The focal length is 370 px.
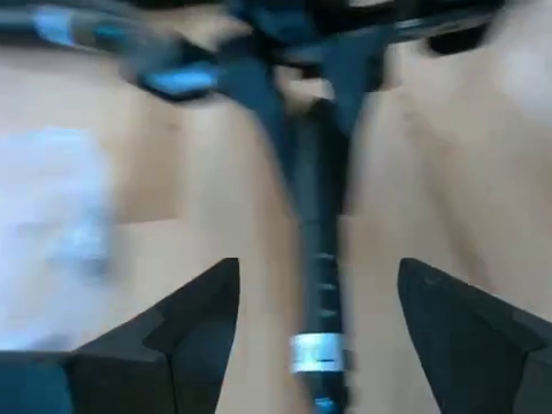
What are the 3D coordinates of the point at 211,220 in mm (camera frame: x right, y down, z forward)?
(-43, 9, 250)

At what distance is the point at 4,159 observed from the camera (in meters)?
0.314

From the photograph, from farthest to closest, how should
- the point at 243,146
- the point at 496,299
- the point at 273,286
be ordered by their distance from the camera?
the point at 243,146 → the point at 273,286 → the point at 496,299

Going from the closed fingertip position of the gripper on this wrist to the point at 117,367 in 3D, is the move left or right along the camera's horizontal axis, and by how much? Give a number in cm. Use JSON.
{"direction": "left", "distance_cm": 3.2}

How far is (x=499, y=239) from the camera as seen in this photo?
21.8 centimetres

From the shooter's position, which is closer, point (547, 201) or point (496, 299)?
point (496, 299)

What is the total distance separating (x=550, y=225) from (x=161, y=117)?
30.1 centimetres

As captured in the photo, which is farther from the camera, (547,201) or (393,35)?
(547,201)

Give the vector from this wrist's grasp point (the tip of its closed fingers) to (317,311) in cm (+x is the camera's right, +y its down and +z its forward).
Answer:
(0.3, 2.0, 3.2)

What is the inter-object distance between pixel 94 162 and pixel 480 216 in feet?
0.931

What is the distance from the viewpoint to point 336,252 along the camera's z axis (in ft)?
0.482

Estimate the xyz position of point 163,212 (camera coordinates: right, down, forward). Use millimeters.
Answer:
(-77, 4, 259)

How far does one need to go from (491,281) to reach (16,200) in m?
0.326

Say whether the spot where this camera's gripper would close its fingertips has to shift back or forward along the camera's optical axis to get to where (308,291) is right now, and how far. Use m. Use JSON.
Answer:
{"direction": "forward", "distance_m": 0.036}

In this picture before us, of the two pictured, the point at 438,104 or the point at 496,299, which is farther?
the point at 438,104

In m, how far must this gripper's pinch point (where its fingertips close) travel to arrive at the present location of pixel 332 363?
0.047

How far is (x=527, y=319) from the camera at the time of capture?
0.067 metres

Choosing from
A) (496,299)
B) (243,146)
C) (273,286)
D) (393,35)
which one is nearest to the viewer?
(496,299)

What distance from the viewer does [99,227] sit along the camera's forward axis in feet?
0.837

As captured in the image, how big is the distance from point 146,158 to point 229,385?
0.614ft

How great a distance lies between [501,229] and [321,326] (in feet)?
0.491

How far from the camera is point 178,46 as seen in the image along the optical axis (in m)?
0.185

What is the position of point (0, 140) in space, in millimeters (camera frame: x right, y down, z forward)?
(-241, -58, 331)

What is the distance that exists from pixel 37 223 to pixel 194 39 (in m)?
0.256

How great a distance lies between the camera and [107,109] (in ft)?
1.130

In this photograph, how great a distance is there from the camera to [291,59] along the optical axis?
18.7 cm

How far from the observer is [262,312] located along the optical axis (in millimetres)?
205
